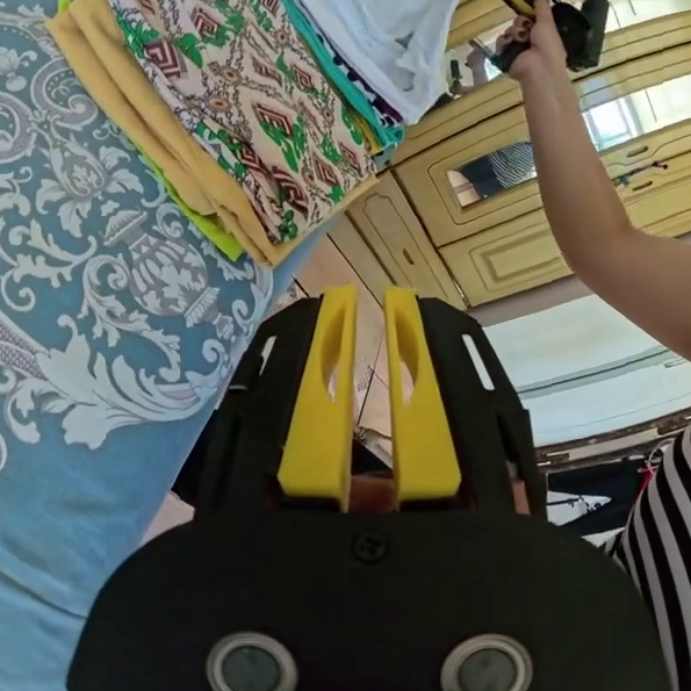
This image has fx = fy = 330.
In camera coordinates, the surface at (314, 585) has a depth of 4.7 centimeters.
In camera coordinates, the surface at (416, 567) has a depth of 4.8 centimeters.
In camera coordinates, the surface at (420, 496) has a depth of 6.5 centimeters.
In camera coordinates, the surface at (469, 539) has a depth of 5.1 centimeters.
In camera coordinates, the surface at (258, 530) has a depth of 5.5 centimeters.
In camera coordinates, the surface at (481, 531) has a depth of 5.1 centimeters.
